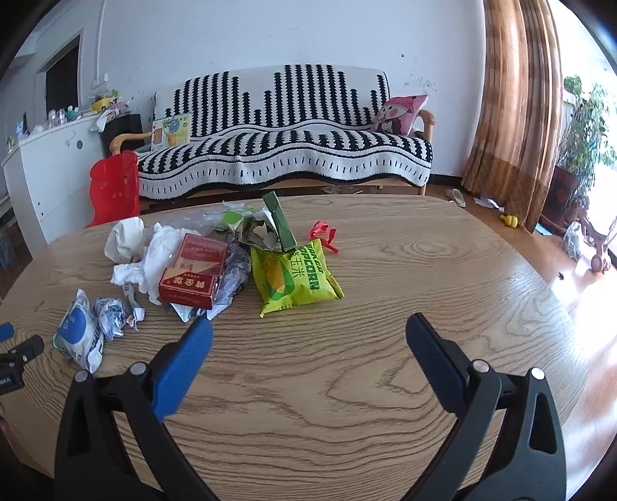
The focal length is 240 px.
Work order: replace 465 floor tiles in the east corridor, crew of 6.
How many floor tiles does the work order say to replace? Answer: 465 floor tiles
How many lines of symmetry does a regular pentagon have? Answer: A regular pentagon has five lines of symmetry.
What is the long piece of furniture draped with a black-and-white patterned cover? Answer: A sofa
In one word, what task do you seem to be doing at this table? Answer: Tidying
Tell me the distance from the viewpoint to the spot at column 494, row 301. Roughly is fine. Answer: Seen from the camera, the spot at column 494, row 301 lies at a depth of 0.23 m.
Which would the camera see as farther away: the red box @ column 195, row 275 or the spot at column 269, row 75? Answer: Depth comparison of the red box @ column 195, row 275 and the spot at column 269, row 75: the farther is the spot at column 269, row 75.
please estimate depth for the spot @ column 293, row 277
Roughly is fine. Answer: Measured from the camera, the spot @ column 293, row 277 is 0.22 m away.
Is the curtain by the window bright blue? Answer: No, it's brown and tan.
